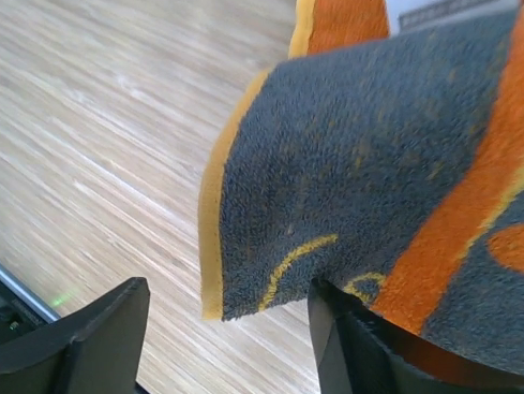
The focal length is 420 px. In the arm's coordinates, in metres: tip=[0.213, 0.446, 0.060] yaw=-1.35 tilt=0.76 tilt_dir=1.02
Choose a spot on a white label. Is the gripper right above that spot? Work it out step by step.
White label: at (417, 5)
Going straight down, the gripper lands at: (226, 291)
Gap right in the picture ≈ 0.046 m
Gap up in the picture ≈ 0.089 m
Picture right, in the arm's axes = (cos(yaw), sin(yaw)) = (cos(-1.35), sin(-1.35)) = (0.219, -0.976)
Picture up, in the arm's axes = (-sin(yaw), cos(yaw)) = (0.976, 0.219)
Move = gap right · picture right + gap up · picture up = 0.046 · (0.219, -0.976) + 0.089 · (0.976, 0.219) = (0.097, -0.025) m
Target = tip + move = (0.213, 0.446) + (0.097, -0.025) = (0.310, 0.421) m
Length of the move = √(0.097² + (-0.025)²) = 0.100 m
Lined up (within 0.02 m)? 0.100 ≥ 0.02, so no
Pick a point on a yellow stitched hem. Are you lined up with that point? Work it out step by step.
Yellow stitched hem: at (212, 181)
Going straight down, the gripper lands at: (226, 291)
Gap right in the picture ≈ 0.008 m (as if seen from straight overhead; perspective puts the point's pixel left of the landing spot)
Gap up in the picture ≈ 0.043 m
Picture right, in the arm's axes = (cos(yaw), sin(yaw)) = (cos(-1.35), sin(-1.35)) = (0.219, -0.976)
Picture up, in the arm's axes = (-sin(yaw), cos(yaw)) = (0.976, 0.219)
Move = gap right · picture right + gap up · picture up = 0.008 · (0.219, -0.976) + 0.043 · (0.976, 0.219) = (0.044, 0.002) m
Target = tip + move = (0.213, 0.446) + (0.044, 0.002) = (0.257, 0.448) m
Length of the move = √(0.044² + 0.002²) = 0.044 m
Lined up (within 0.02 m)? 0.044 ≥ 0.02, so no
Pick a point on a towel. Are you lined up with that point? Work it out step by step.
Towel: at (398, 169)
Going straight down, the gripper lands at: (226, 291)
Gap right in the picture ≈ 0.051 m
Gap up in the picture ≈ 0.049 m
Picture right, in the arm's axes = (cos(yaw), sin(yaw)) = (cos(-1.35), sin(-1.35)) = (0.219, -0.976)
Picture up, in the arm's axes = (-sin(yaw), cos(yaw)) = (0.976, 0.219)
Move = gap right · picture right + gap up · picture up = 0.051 · (0.219, -0.976) + 0.049 · (0.976, 0.219) = (0.059, -0.039) m
Target = tip + move = (0.213, 0.446) + (0.059, -0.039) = (0.272, 0.407) m
Length of the move = √(0.059² + (-0.039)²) = 0.071 m
Lined up (within 0.02 m)? 0.071 ≥ 0.02, so no
